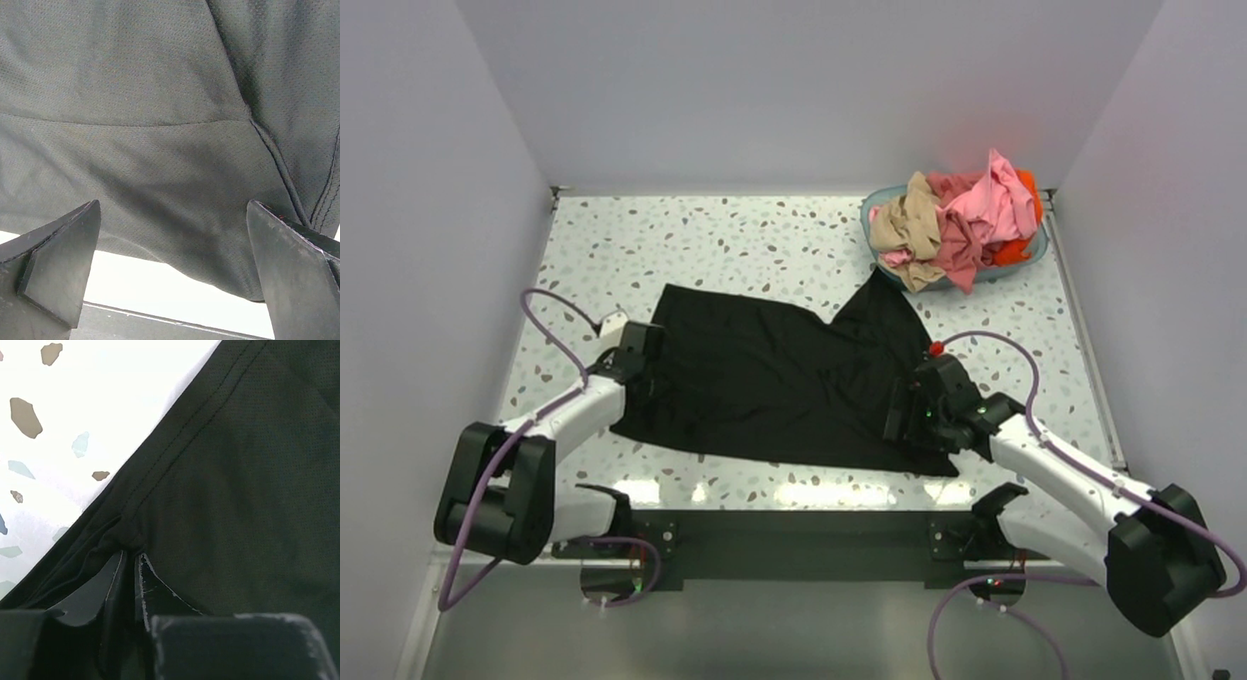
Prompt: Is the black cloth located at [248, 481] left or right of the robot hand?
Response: right

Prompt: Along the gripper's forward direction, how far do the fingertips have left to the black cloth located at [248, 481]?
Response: 1.2 inches

